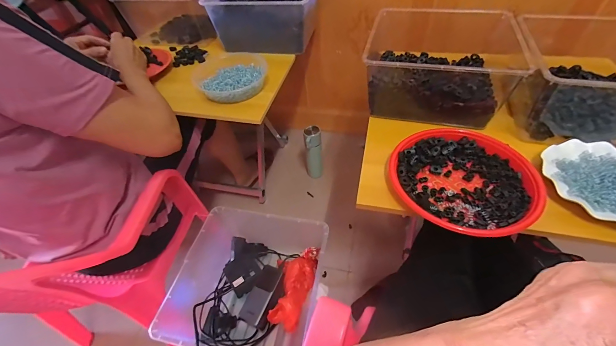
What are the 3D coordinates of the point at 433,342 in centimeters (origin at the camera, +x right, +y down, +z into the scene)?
(8.4, 11.3, 18.5)

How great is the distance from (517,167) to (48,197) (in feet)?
2.647

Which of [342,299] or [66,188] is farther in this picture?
[342,299]

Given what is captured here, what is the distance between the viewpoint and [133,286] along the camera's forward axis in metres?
0.635

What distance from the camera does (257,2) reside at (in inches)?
28.62

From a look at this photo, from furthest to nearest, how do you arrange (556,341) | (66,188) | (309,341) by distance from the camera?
(66,188), (309,341), (556,341)

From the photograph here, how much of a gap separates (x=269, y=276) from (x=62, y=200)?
433mm

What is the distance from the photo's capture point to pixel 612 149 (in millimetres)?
511

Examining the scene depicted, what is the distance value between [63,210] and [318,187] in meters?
0.859

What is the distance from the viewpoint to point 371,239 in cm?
103.3

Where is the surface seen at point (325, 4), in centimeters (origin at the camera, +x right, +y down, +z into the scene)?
(6.1, -59.8, 98.1)

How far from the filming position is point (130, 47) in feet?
2.151

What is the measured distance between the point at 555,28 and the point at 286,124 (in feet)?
3.710

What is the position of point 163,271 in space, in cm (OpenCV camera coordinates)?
(-36.1, 24.6, 68.9)

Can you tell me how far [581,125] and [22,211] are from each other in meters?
1.018

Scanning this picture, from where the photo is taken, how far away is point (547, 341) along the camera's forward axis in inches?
5.36

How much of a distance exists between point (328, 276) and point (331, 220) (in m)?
0.202

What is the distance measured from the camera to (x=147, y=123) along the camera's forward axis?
46.7 cm

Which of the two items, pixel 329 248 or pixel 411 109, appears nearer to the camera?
pixel 411 109

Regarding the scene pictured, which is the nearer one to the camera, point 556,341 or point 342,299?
point 556,341

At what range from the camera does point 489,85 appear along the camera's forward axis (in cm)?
62.2

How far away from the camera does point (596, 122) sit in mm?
561

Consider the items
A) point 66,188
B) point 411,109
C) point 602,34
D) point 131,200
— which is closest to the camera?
point 66,188
